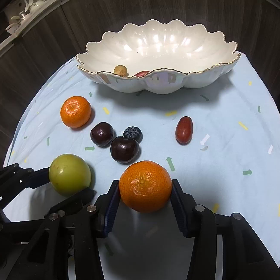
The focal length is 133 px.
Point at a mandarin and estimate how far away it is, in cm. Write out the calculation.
Pixel: (145, 178)
Opposite edges: (119, 191), (171, 182)
Span in pixels = sqrt((171 - 119)**2 + (191 - 182)**2) = 53 px
Physical span ~ 4.3 cm
Depth = focal length * physical span / span in pixels = 133 * 4.3 / 53 = 10.8 cm
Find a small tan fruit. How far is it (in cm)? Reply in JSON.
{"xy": [120, 70], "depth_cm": 19.1}
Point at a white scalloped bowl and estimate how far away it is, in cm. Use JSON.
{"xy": [164, 83], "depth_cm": 12.3}
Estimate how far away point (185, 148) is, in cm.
14.0
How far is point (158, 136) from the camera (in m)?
0.152
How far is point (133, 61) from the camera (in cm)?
23.4
